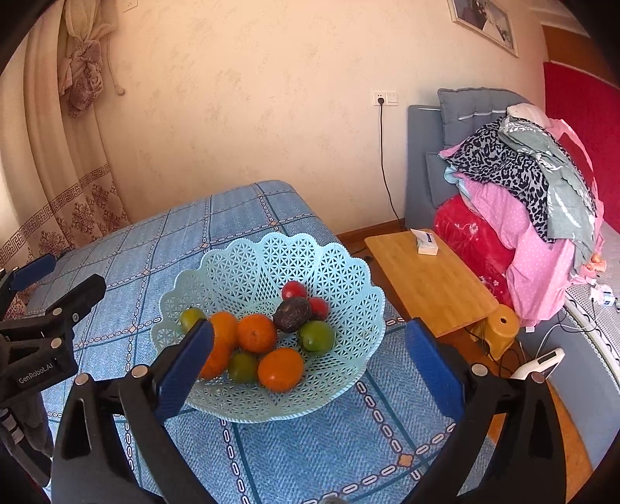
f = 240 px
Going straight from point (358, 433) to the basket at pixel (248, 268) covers 22.0 centimetres.
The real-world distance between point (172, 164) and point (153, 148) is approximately 14.3 centimetres.
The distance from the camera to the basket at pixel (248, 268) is 28.7 centimetres.
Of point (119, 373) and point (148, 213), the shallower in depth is point (119, 373).
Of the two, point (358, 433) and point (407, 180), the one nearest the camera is point (358, 433).
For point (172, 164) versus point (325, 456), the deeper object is point (172, 164).
